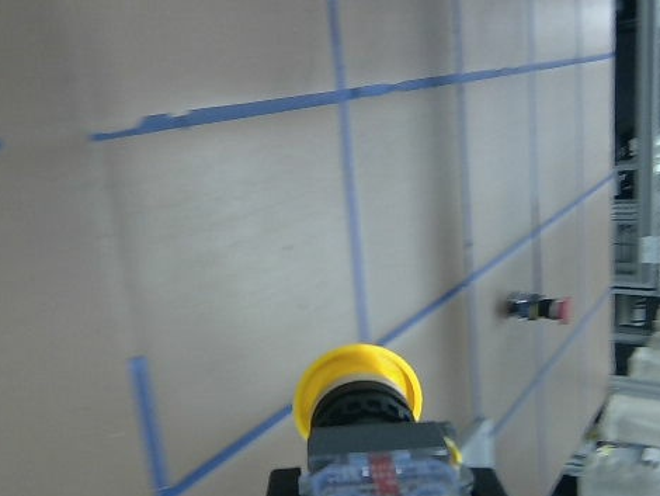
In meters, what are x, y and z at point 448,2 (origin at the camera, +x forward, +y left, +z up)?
(0.709, -0.127, 0.262)

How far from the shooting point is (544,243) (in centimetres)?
102.6

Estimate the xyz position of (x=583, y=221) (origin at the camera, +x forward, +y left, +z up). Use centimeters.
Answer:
(119.9, -46.4, 4.9)

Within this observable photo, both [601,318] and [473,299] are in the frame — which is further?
[601,318]

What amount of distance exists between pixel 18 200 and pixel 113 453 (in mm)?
161

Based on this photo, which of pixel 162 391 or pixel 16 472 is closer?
pixel 16 472

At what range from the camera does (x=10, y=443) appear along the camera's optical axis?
1.127 feet

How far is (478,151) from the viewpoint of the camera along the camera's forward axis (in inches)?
31.54

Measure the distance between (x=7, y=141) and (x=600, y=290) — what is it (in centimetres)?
124.7

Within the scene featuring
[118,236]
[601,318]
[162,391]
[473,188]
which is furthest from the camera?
[601,318]

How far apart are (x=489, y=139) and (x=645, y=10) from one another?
1156mm

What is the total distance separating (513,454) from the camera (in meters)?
0.980

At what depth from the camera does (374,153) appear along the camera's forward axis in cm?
61.2

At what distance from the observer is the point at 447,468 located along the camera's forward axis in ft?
0.451

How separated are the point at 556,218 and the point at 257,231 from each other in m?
0.719

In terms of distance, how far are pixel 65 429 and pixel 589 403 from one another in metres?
1.218

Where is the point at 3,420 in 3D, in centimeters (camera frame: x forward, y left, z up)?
(33.9, 16.9, -9.0)

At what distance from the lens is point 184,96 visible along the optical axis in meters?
0.426

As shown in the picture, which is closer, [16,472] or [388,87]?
[16,472]

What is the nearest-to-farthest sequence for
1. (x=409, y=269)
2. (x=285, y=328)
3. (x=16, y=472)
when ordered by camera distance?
(x=16, y=472) < (x=285, y=328) < (x=409, y=269)

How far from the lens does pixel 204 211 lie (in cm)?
44.5

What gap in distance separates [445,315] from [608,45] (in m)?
0.777

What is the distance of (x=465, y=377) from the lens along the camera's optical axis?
32.30 inches
